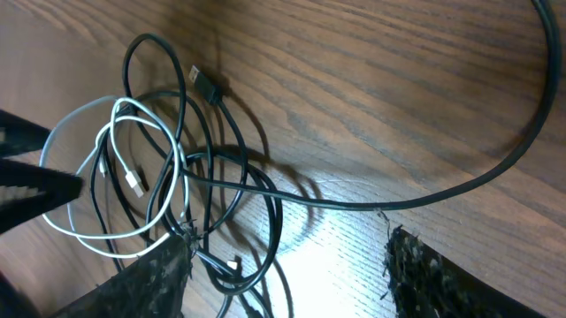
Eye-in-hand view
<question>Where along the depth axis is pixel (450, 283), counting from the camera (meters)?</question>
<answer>0.064 meters.</answer>
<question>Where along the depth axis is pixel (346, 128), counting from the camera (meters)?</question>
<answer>0.196 meters.</answer>
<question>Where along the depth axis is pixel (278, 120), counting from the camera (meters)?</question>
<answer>0.218 meters.</answer>
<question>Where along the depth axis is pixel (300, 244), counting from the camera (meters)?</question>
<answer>0.216 meters.</answer>
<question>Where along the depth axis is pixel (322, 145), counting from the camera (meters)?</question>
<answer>0.205 meters.</answer>
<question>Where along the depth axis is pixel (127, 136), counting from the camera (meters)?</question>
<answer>0.293 meters.</answer>
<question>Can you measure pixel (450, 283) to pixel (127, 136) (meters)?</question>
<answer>0.305 meters.</answer>
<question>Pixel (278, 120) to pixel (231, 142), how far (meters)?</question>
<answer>0.046 meters.</answer>
